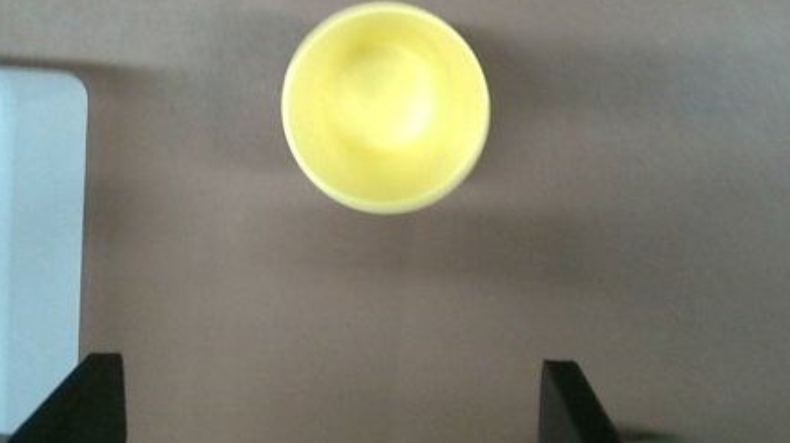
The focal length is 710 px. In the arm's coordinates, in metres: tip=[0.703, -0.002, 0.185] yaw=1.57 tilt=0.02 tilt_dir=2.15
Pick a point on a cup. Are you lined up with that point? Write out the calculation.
Cup: at (385, 106)
Spot straight below the gripper: (350, 228)
Offset right in the image ≈ 0.018 m
Offset up in the image ≈ 0.061 m
Image right, in the arm's axes = (cos(yaw), sin(yaw)) = (cos(1.57), sin(1.57)) = (0.001, 1.000)
Image up, in the arm's axes = (-sin(yaw), cos(yaw)) = (-1.000, 0.001)
Move = offset right × image right + offset up × image up = 0.018 × (0.001, 1.000) + 0.061 × (-1.000, 0.001) = (-0.061, 0.018) m
Goal = tip + move = (0.703, -0.002) + (-0.061, 0.018) = (0.642, 0.016) m
Length of the move = √((-0.061)² + 0.018²) = 0.064 m
Lined up (within 0.02 m)? 0.064 ≥ 0.02, so no
